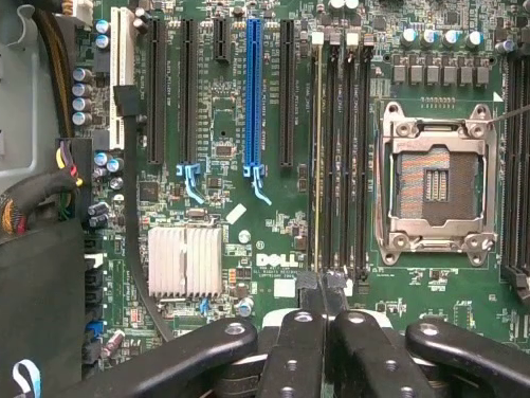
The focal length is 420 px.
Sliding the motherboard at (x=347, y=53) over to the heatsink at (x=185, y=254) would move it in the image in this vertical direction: down.
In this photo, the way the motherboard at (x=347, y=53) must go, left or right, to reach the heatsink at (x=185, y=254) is left.
